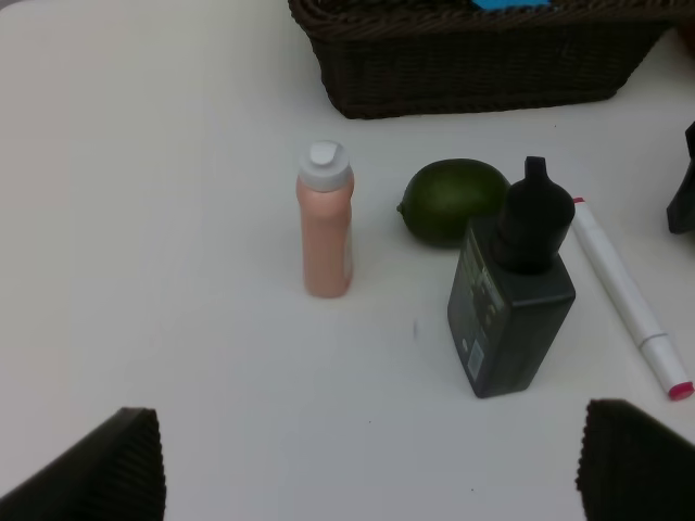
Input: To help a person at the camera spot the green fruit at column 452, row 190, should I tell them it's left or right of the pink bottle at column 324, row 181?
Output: right
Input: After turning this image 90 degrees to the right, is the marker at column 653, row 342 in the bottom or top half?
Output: bottom
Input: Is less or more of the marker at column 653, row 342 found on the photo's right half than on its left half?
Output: more
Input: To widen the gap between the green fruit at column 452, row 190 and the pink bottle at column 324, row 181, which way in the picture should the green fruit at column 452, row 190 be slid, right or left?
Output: right
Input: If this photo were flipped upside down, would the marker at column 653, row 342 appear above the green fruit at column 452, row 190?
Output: yes
